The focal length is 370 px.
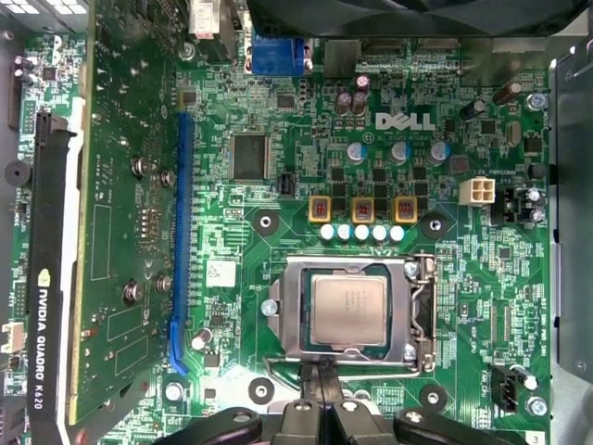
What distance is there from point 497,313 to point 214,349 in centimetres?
12.6

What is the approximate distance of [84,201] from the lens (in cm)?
9.5

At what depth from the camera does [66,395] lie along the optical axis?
95 mm

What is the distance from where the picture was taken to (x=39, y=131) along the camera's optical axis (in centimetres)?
16.3

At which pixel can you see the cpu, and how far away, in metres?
(347, 311), 0.157 metres

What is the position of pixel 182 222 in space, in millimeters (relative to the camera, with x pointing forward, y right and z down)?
(158, -49, -2)

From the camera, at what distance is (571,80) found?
16.1 centimetres

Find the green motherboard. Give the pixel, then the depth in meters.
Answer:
[297,185], 0.166 meters

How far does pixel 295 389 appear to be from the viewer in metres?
0.160

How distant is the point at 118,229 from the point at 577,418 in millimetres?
207

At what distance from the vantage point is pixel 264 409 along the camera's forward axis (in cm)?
16.2

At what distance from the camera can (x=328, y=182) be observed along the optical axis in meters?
0.165

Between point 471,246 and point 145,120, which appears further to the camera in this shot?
point 471,246

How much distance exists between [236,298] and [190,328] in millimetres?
25

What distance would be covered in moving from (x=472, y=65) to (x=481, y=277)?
9.2 cm

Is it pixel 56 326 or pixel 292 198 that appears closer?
pixel 56 326

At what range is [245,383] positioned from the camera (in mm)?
163

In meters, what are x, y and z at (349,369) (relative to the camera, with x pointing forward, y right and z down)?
(0.158, 0.023, 0.062)

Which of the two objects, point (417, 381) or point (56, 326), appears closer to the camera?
point (56, 326)
